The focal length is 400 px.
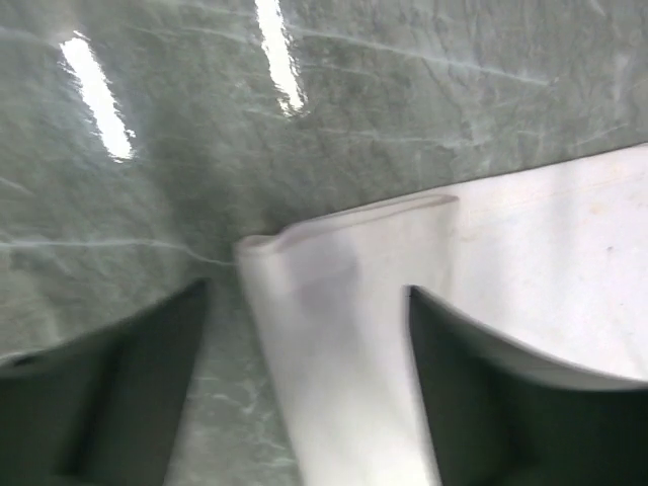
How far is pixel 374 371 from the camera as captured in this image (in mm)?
223

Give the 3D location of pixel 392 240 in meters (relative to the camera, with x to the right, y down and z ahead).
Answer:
(0.035, -0.003, 0.201)

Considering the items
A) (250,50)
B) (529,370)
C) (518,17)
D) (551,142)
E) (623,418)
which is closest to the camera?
(623,418)

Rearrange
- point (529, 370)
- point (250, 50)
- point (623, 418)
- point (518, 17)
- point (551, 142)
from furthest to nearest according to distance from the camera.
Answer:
point (551, 142) > point (518, 17) > point (250, 50) > point (529, 370) > point (623, 418)

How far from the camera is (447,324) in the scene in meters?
0.102

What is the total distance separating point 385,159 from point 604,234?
15.5cm

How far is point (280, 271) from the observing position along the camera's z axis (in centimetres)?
18.9

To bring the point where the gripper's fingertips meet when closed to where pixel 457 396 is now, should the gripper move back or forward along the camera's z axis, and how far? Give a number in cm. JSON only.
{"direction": "back", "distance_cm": 6.0}

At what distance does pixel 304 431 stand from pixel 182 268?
12.1 cm

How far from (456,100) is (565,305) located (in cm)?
15.6

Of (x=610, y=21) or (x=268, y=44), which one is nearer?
(x=268, y=44)

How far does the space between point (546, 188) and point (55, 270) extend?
0.246 metres

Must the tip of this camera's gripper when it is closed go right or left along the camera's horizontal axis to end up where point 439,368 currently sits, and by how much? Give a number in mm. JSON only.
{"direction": "right", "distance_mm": 37}

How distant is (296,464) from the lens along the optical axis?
24.6 centimetres

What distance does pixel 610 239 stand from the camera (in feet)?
0.791

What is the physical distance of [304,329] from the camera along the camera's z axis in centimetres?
20.1

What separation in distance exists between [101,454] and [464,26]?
0.658 ft

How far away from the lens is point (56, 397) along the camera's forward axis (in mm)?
64

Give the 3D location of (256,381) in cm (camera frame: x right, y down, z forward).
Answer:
(-3.6, 7.4, 21.5)

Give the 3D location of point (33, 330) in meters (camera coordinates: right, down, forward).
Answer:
(-0.129, 0.038, 0.175)

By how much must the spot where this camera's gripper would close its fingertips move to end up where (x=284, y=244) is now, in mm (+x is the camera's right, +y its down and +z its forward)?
(-12, -18, 38)

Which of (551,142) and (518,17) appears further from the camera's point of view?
(551,142)

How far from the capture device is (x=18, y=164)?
0.152m

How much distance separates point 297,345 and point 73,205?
0.395 ft

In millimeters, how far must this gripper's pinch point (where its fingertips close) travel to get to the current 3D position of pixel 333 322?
61

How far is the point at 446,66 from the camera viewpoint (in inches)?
7.07

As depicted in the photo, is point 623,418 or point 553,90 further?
point 553,90
